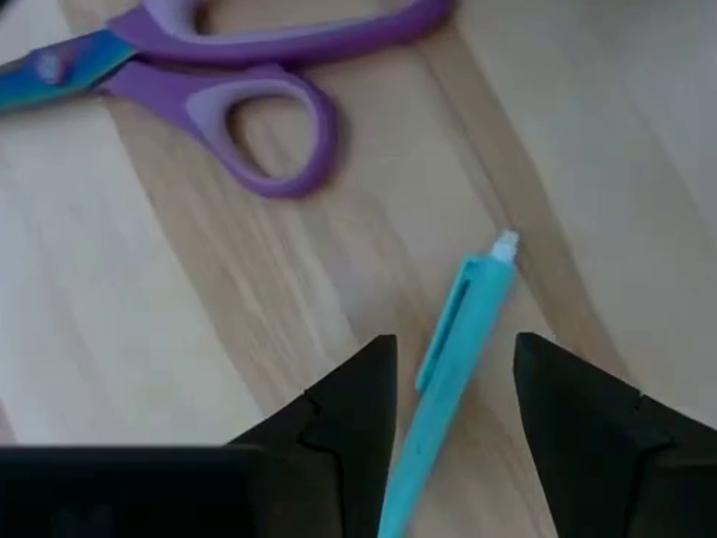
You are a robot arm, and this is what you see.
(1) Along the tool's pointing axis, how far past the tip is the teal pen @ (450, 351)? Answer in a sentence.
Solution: The forward offset of the teal pen @ (450, 351) from the gripper's fingertips along the approach axis is 15 millimetres.
